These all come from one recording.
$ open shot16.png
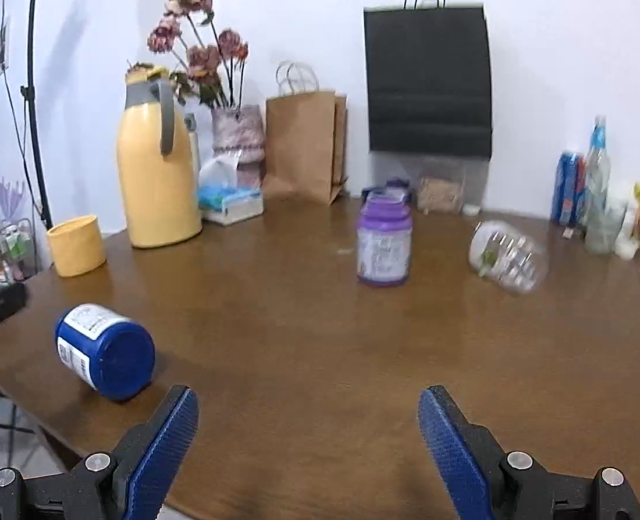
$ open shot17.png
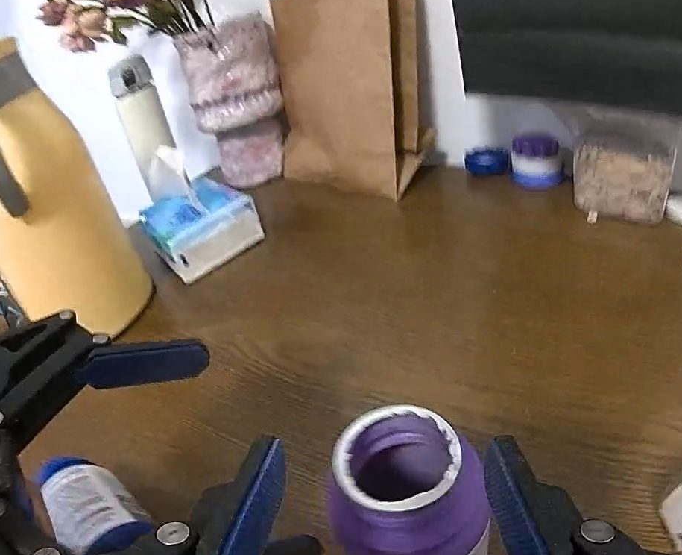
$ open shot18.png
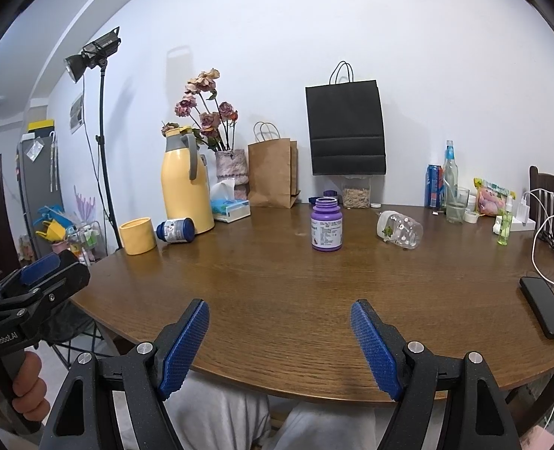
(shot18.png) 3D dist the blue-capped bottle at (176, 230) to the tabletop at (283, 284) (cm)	34.4
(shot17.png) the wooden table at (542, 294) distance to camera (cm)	33.3
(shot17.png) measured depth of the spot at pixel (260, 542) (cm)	8.5
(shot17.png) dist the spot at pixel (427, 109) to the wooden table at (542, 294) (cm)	32.0
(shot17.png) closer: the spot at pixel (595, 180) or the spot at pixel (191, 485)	spot at pixel (191, 485)
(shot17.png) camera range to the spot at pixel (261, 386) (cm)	32.1
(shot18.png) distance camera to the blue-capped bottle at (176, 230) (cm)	55.0
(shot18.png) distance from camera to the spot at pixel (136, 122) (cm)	112.9
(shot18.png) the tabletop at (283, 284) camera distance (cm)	35.0
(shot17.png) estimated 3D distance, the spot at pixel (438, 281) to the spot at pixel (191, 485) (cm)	24.8
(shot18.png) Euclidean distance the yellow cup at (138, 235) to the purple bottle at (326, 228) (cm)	46.3
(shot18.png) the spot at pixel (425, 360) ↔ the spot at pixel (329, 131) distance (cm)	76.5
